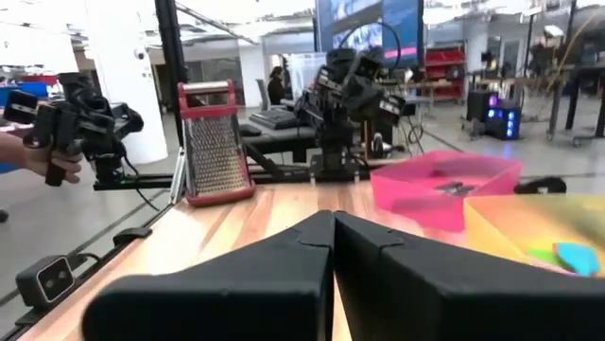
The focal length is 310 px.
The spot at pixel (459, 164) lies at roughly 27.9 inches from the camera.
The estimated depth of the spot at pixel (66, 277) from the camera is 15.8 inches.
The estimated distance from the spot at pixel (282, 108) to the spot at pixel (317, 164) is 29.3 inches.
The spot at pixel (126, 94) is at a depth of 161.7 inches.
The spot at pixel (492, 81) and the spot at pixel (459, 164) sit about 199.8 inches from each other.
